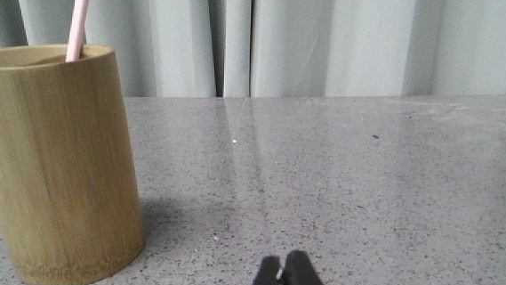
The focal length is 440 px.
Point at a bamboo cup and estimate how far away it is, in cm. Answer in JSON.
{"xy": [72, 223], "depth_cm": 24.3}
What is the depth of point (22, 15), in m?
0.644
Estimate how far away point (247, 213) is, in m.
0.341
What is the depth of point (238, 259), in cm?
28.5
